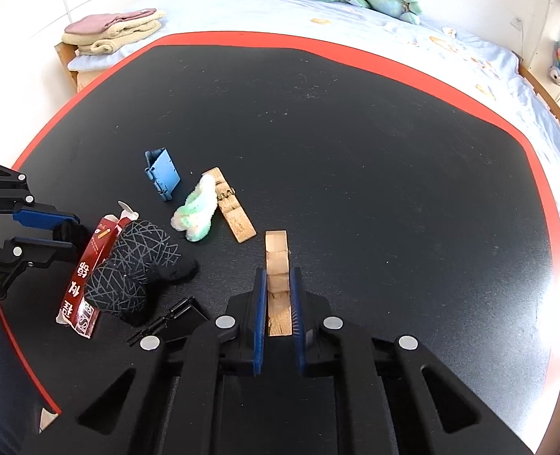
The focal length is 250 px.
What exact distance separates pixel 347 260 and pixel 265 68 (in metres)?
0.238

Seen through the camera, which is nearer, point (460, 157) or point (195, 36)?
point (460, 157)

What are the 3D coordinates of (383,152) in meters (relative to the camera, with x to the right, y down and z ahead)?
(0.083, -0.059, 0.177)

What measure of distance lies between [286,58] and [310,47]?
0.211ft

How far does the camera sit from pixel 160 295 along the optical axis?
12.4 cm

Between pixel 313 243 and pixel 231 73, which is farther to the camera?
pixel 231 73

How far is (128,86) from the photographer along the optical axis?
0.243 meters

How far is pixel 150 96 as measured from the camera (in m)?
0.223

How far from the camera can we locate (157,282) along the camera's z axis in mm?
128

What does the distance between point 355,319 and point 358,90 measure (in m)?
0.224

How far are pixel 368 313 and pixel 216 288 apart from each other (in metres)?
0.083

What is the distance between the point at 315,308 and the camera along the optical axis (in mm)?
91

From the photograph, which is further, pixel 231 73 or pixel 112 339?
pixel 231 73

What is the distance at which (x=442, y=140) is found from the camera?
19.0cm

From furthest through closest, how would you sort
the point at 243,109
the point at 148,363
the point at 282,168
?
1. the point at 243,109
2. the point at 282,168
3. the point at 148,363

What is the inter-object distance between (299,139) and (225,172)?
63mm

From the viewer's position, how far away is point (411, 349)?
0.063 metres

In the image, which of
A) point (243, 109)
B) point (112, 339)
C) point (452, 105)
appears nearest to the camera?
point (112, 339)

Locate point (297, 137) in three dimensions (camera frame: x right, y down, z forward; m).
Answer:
(0.014, -0.070, 0.183)

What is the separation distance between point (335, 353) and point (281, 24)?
29.52 inches

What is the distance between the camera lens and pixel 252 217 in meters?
0.149

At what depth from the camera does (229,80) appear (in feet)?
0.753

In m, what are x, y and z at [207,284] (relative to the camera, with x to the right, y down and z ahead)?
(-0.040, 0.032, 0.129)
